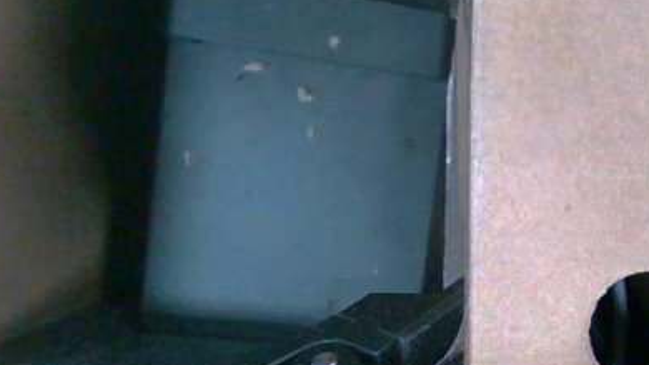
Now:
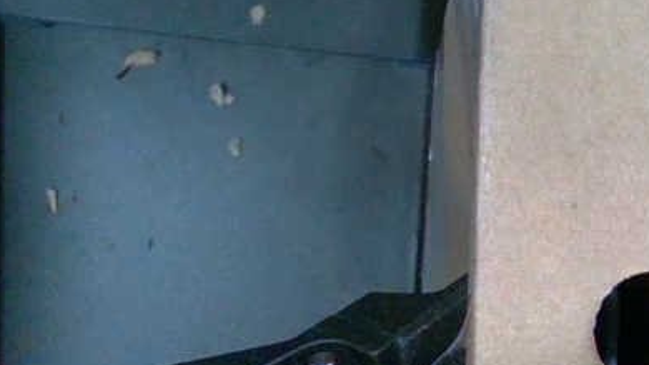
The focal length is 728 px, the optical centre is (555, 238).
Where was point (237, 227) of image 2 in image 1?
[308, 187]
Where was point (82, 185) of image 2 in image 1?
[208, 151]
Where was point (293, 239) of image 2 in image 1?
[346, 198]
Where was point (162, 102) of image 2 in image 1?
[265, 98]
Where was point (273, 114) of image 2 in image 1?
[339, 110]
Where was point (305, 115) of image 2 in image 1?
[360, 112]
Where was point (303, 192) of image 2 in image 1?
[355, 166]
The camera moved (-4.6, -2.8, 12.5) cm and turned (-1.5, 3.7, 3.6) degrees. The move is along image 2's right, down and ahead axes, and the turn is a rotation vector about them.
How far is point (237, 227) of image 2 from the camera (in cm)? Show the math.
Same point in image 1: (308, 187)
Lens distortion: small
Corrected for the turn = (308, 187) rotated by (1.5, -3.7, -3.6) degrees = (250, 184)
Parallax in y = 184 - 227 = -43 px
Pixels from centre = 184 - 238 = -54 px
Depth = (focal length · move down - pixels from centre · move ahead) / parallax = (728 · (-2.8) - (-54) · 12.5) / (-43) = (-2038.4 - (-675)) / (-43) = -1363.4 / (-43) = 31.7 cm
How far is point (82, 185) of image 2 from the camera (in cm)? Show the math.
Same point in image 1: (208, 151)
Lens distortion: small
Corrected for the turn = (208, 151) rotated by (1.5, -3.7, -3.6) degrees = (142, 153)
Parallax in x = 142 - 82 = 60 px
Pixels from centre = 142 - 555 = -413 px
Depth = (focal length · move right - pixels from centre · move ahead) / parallax = (728 · (-4.6) - (-413) · 12.5) / 60 = (-3348.8 - (-5162.5)) / 60 = 1813.7 / 60 = 30.2 cm
